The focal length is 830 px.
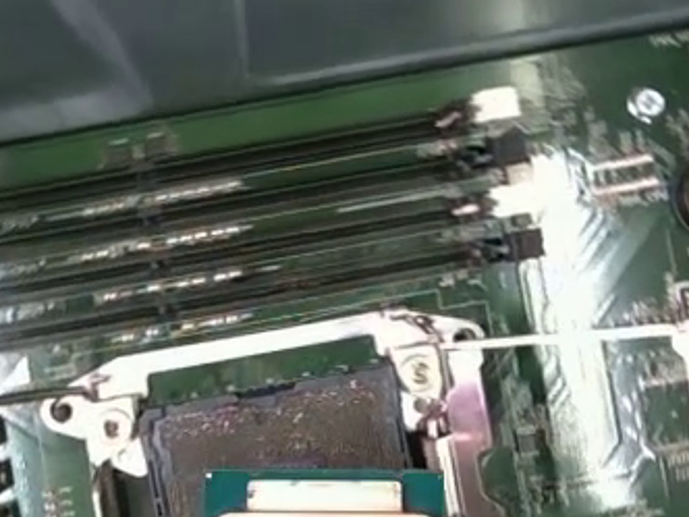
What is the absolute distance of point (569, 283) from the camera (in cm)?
19.6

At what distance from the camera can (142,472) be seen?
0.18 meters

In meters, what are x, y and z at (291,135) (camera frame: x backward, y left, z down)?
(-0.189, 0.012, -0.028)

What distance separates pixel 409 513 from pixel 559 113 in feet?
0.33

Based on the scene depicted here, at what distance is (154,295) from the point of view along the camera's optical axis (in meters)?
0.19

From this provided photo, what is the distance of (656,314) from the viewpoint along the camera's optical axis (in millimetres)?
198

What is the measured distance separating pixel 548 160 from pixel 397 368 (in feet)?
0.20

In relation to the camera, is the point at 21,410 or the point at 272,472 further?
the point at 21,410

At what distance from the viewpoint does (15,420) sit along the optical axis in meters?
0.18

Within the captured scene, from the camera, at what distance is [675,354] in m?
0.20

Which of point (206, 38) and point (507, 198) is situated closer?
point (206, 38)

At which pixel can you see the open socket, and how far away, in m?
(268, 432), 0.186 m

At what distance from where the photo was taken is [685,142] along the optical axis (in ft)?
0.66

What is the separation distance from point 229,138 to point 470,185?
5.5 cm

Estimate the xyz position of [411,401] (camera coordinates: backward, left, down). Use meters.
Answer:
(-0.189, -0.015, 0.033)

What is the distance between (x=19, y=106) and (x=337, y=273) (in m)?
0.08

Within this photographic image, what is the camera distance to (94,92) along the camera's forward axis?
16.8cm
